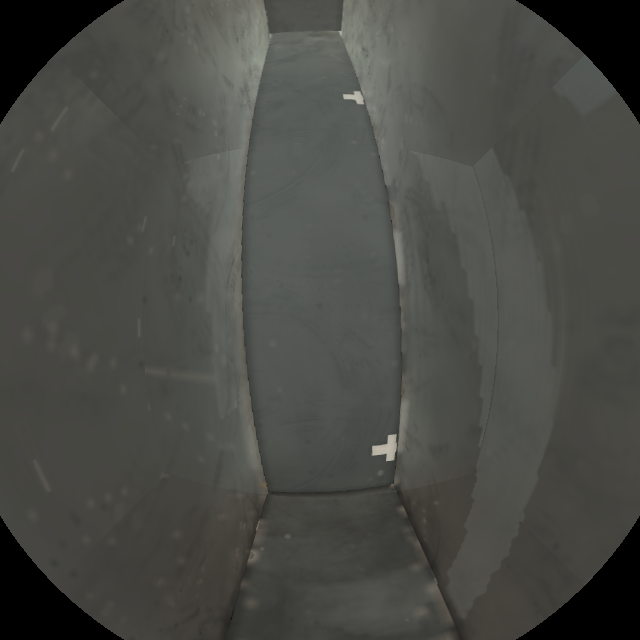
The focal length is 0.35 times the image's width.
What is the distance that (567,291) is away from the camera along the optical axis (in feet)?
0.223

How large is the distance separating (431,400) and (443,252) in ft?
0.578

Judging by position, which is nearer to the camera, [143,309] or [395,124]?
[143,309]

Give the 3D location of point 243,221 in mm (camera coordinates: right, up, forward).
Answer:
(-130, 168, 346)

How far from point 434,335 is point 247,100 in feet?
1.820

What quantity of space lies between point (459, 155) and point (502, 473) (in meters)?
0.269

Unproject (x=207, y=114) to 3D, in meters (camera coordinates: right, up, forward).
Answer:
(-0.139, 0.254, 0.172)

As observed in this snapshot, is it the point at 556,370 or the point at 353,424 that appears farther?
the point at 353,424

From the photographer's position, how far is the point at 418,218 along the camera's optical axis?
0.826ft

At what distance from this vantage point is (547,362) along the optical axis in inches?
3.30

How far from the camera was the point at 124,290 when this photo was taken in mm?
107

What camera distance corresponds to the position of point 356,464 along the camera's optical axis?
0.355 metres

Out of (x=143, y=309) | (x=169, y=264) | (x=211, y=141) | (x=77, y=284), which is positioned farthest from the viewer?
(x=211, y=141)

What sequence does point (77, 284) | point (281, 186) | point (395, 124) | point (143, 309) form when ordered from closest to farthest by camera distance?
point (77, 284), point (143, 309), point (395, 124), point (281, 186)

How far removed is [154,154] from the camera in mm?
111

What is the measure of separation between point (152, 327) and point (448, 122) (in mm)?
317

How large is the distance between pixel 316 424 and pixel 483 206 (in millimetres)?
372

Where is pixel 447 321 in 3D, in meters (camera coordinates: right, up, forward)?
(0.134, -0.002, 0.212)

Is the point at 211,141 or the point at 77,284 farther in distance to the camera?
the point at 211,141

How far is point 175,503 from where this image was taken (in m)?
0.113

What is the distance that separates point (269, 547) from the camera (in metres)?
0.215

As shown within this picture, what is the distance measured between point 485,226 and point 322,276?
9.80 inches

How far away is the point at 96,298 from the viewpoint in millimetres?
83
